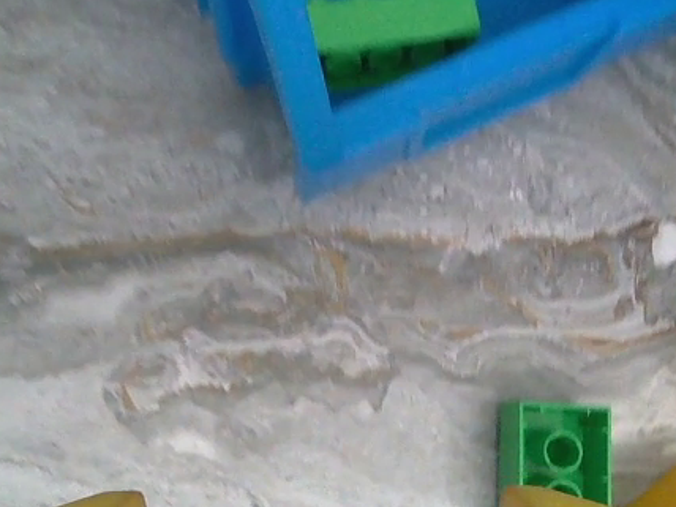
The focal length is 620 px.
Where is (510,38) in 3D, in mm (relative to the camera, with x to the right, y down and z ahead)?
(55, -68, 202)

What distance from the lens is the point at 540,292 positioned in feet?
0.791

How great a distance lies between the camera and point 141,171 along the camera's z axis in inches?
9.47

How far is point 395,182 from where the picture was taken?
0.810ft

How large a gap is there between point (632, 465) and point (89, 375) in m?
0.204

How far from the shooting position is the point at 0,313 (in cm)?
22.4

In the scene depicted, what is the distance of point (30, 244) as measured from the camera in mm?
231

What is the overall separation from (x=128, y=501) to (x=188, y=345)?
0.147 metres

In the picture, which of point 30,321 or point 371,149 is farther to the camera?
point 30,321

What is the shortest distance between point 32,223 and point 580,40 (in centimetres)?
20.5

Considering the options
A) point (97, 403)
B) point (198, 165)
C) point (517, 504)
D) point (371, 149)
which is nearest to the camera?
point (517, 504)

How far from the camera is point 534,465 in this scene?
0.211m

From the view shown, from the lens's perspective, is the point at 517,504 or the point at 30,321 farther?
the point at 30,321

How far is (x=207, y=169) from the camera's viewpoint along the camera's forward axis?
24.2 cm

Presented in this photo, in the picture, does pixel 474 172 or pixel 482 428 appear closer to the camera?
pixel 482 428

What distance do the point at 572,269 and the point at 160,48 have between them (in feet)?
0.611

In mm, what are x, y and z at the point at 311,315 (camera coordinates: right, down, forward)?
(-10, 23, 233)

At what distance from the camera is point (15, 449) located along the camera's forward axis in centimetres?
21.3

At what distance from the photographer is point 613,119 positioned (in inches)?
10.22

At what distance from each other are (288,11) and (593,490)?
0.179 metres

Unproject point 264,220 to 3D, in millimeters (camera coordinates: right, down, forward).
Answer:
(-28, -13, 240)

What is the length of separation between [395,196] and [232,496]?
12.8cm

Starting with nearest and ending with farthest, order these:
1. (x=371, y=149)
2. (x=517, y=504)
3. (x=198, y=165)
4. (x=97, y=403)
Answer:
(x=517, y=504) → (x=371, y=149) → (x=97, y=403) → (x=198, y=165)
